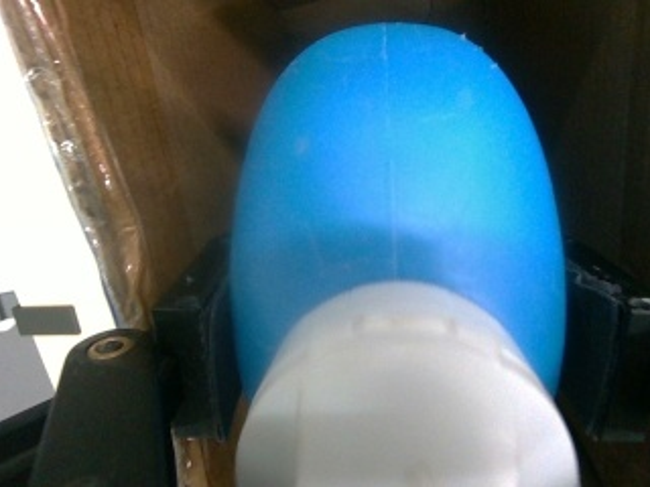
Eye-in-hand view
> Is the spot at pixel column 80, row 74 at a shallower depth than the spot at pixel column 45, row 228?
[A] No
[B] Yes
B
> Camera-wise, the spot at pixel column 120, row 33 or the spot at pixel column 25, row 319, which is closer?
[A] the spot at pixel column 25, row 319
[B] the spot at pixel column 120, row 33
B
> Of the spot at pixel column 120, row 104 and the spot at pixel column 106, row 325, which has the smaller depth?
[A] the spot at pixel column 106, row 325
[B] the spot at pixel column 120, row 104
B
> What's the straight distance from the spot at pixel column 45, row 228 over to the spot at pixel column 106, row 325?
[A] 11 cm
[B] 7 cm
B
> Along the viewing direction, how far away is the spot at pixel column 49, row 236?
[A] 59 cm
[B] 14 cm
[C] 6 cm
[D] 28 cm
D
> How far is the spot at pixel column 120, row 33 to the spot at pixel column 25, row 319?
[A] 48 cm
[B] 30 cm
B
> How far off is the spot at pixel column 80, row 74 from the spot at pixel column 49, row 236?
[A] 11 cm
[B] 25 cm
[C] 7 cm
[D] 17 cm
B
